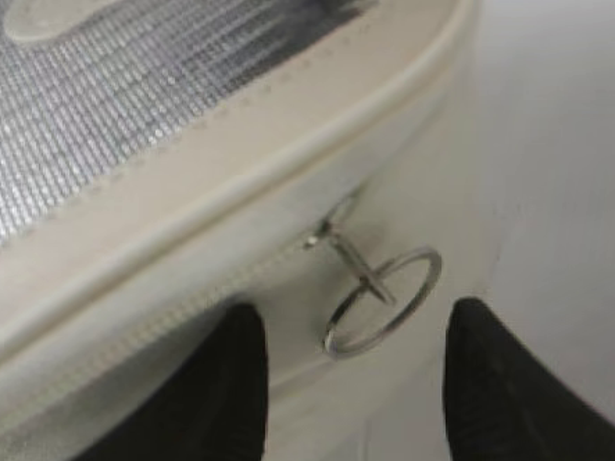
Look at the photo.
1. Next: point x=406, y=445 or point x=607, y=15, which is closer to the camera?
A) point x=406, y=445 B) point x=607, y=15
A) point x=406, y=445
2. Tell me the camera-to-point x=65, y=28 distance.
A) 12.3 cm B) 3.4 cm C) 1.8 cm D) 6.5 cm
A) 12.3 cm
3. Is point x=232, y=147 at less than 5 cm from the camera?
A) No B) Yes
A) No
